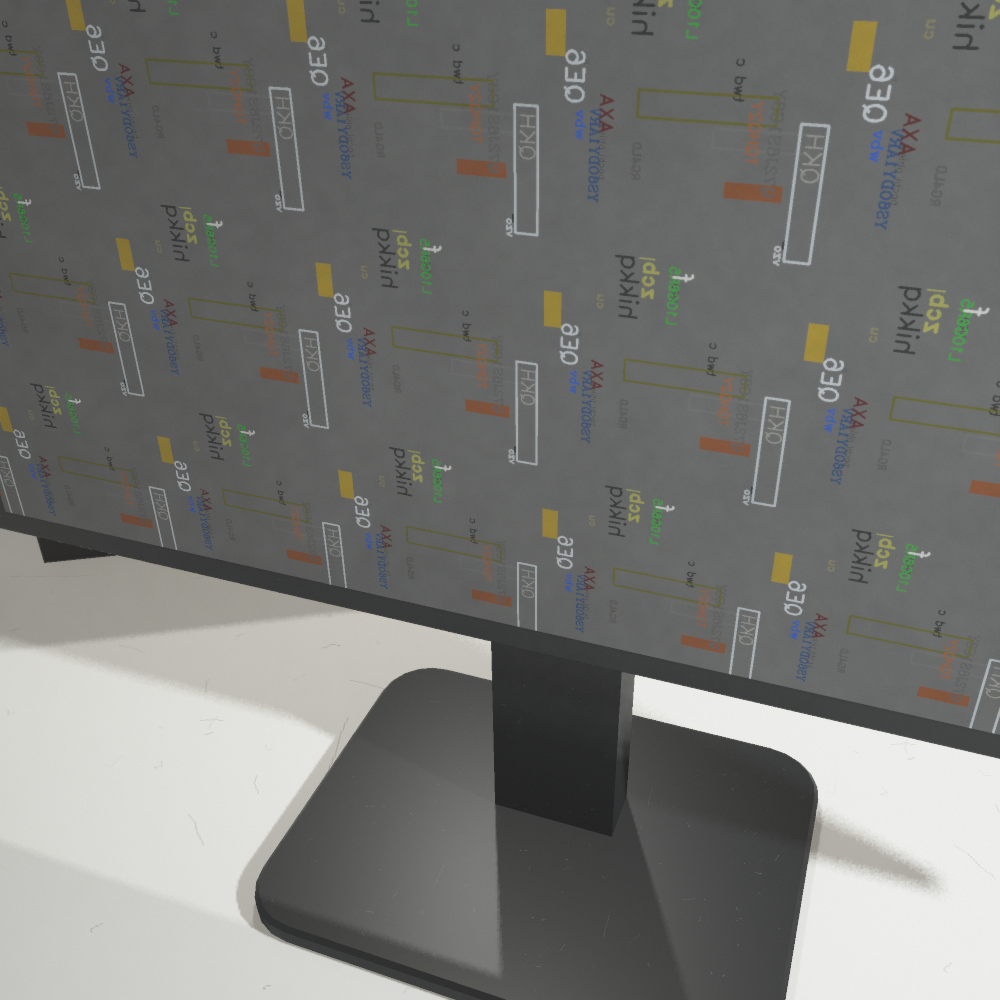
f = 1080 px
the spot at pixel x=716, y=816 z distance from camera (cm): 48.4
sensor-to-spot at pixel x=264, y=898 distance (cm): 45.1
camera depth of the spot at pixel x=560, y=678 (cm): 43.8
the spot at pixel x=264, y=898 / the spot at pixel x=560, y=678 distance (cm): 15.5
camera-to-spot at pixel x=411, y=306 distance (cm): 36.2
